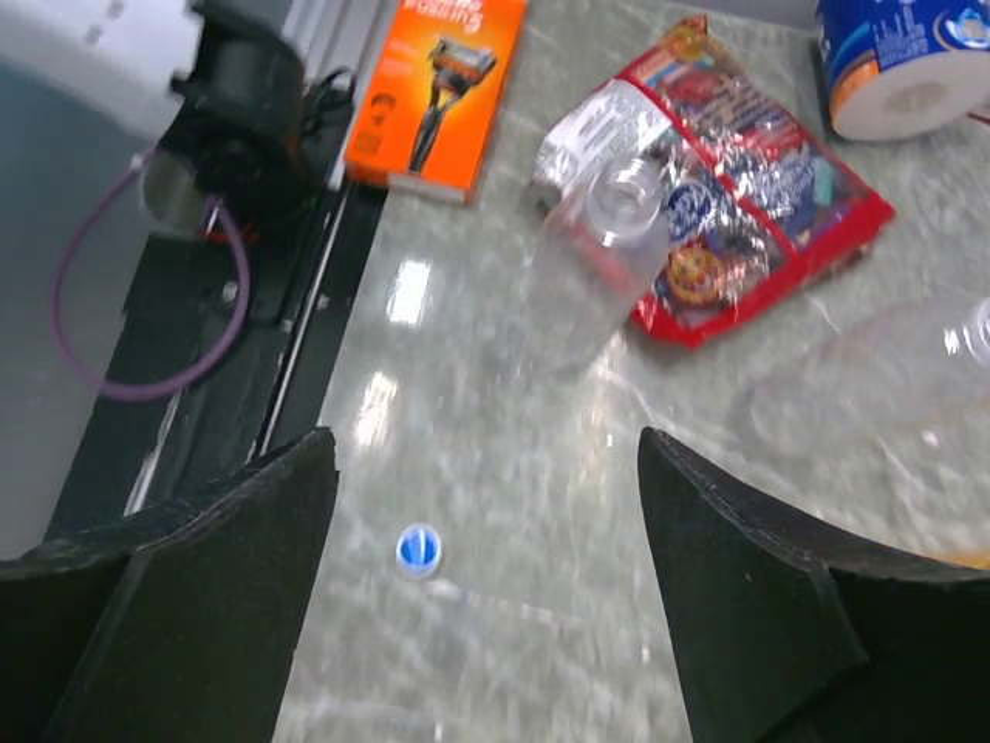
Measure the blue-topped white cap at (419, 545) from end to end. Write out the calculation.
True size ≈ 3.6 cm
Edges: (419, 525), (419, 578)
Size in the image = 578 − 525 = 53 px
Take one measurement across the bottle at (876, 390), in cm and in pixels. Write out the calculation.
True size ≈ 5.9 cm
Edges: (861, 324), (887, 433)
Size in the image = √((887 − 861)² + (433 − 324)²) = 112 px
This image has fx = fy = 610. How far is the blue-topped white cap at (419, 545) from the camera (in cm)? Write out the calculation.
Depth = focal length × true size / size in the image = 610 × 3.6 / 53 = 41.4 cm
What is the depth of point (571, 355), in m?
0.440
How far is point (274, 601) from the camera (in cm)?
11.0
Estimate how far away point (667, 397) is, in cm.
43.9
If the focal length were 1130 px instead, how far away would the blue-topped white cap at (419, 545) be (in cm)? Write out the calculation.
Depth = focal length × true size / size in the image = 1130 × 3.6 / 53 = 76.8 cm
